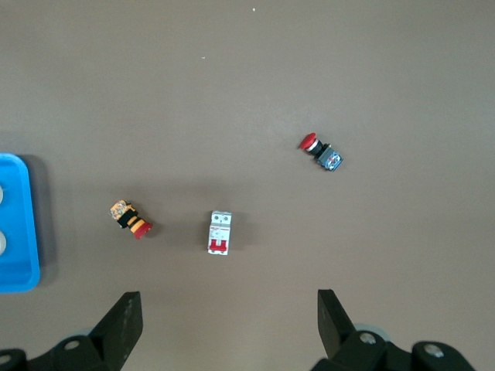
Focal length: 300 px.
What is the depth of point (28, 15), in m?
0.532
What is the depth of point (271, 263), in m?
0.612
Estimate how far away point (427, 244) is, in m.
0.619
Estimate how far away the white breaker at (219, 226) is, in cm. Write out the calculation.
Physical size: about 7.8 cm
Edge pixels: (218, 253), (221, 211)
Size in the image = sqrt((221 - 218)^2 + (253 - 211)^2) = 42 px
Depth = focal length * physical size / size in the image = 300 * 7.8 / 42 = 55.7 cm
